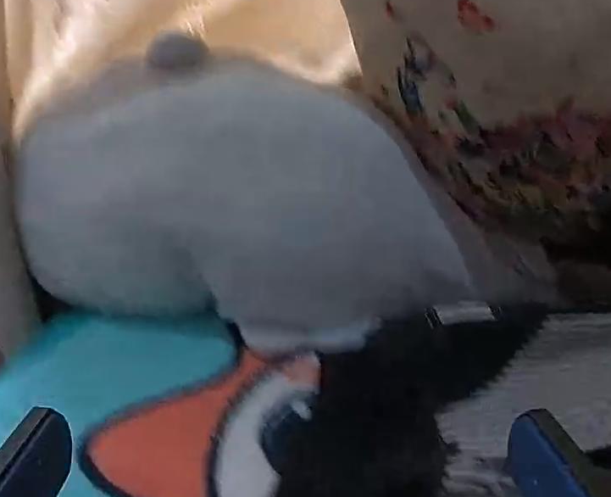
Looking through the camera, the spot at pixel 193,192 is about 352 mm away.
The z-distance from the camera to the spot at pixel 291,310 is 377 mm.
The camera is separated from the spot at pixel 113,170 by 365 mm.
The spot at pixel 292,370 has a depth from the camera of 362 mm.
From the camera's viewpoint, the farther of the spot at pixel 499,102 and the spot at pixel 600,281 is the spot at pixel 600,281.
